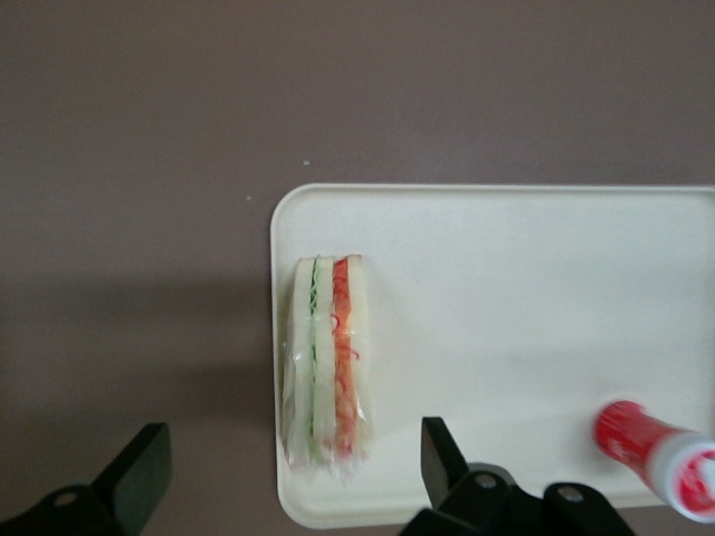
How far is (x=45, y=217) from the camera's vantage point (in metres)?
0.30

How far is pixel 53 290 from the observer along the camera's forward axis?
31.0 centimetres

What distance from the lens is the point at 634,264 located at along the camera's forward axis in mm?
343

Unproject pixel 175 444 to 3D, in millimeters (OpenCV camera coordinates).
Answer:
(-140, 130, 326)

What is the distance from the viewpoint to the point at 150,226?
0.31m

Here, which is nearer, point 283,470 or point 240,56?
point 240,56

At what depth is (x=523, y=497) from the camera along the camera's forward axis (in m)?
0.11

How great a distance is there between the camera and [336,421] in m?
0.27

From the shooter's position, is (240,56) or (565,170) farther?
(565,170)

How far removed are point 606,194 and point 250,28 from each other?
0.963 ft

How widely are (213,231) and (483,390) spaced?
0.24m

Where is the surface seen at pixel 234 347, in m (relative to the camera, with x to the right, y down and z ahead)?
(-0.095, 0.055, 0.323)

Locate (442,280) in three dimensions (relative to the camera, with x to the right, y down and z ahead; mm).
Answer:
(63, 5, 330)

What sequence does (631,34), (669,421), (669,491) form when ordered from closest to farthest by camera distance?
1. (669,491)
2. (631,34)
3. (669,421)

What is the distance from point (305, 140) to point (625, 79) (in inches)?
9.82

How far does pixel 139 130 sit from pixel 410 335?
0.25 metres

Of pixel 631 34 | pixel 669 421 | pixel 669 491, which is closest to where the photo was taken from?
pixel 669 491

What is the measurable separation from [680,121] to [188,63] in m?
0.38

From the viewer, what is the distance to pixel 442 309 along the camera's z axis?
0.33m

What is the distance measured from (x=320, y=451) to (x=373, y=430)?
0.246 ft

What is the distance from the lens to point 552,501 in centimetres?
9.8

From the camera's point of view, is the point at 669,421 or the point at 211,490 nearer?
the point at 211,490

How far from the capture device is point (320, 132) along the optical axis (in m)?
0.32
